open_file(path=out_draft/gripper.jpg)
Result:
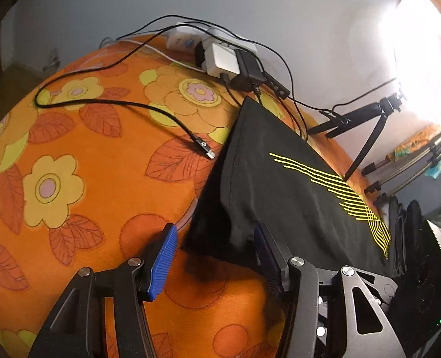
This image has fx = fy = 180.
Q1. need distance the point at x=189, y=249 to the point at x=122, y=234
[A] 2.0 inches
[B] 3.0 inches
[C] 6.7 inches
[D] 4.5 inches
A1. A

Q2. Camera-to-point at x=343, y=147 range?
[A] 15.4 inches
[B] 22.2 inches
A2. A

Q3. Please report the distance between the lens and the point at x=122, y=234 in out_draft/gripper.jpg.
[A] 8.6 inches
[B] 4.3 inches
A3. B

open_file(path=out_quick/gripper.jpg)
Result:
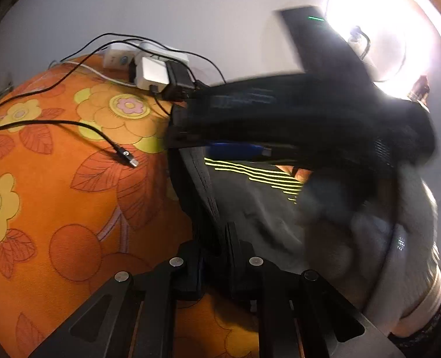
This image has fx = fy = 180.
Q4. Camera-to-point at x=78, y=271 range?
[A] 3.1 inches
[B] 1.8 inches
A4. A

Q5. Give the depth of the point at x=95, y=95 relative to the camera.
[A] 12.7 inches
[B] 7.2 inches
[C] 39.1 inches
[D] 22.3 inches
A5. B

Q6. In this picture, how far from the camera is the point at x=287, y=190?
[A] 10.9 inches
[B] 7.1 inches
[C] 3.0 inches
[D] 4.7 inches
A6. A

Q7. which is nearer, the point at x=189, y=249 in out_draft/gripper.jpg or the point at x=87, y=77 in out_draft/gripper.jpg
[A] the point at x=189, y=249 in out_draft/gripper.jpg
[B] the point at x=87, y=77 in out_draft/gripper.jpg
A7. A

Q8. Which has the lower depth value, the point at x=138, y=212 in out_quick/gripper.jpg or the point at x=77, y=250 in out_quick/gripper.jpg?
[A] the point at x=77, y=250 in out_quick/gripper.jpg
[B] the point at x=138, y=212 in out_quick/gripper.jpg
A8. A

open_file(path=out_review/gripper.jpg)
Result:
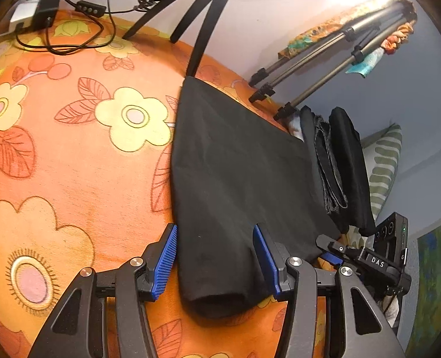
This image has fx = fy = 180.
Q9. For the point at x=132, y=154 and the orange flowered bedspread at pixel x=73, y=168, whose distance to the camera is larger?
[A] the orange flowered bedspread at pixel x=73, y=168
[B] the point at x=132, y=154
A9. B

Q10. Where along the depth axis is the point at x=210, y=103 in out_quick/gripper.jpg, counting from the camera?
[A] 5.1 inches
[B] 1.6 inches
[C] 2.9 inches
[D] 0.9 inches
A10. C

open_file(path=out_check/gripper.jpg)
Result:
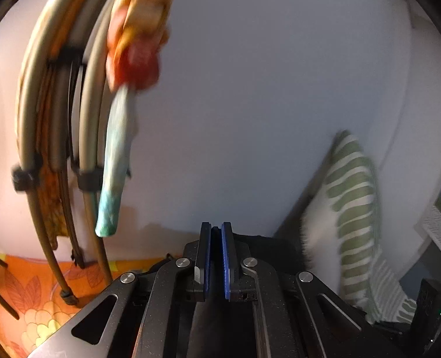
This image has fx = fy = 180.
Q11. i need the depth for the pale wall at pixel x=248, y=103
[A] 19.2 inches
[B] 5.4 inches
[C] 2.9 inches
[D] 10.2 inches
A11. D

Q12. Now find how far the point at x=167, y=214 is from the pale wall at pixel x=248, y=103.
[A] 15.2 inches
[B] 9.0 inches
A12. B

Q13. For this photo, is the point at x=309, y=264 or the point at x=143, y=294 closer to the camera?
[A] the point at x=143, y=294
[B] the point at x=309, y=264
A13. A

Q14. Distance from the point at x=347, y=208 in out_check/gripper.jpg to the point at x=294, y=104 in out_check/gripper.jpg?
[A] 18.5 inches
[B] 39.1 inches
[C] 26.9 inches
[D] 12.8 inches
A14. D

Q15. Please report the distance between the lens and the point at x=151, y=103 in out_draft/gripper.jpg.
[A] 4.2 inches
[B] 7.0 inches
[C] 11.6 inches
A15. B

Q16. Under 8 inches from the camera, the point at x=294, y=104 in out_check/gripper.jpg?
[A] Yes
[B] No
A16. B

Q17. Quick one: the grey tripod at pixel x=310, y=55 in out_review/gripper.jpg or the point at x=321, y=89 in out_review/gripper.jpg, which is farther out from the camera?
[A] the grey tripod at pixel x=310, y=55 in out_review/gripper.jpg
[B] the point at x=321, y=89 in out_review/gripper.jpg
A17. B

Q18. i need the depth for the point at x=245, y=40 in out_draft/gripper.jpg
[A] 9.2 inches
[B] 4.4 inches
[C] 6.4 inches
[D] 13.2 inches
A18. A

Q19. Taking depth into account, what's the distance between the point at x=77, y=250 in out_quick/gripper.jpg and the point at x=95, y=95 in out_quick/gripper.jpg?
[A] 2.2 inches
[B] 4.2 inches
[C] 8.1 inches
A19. C

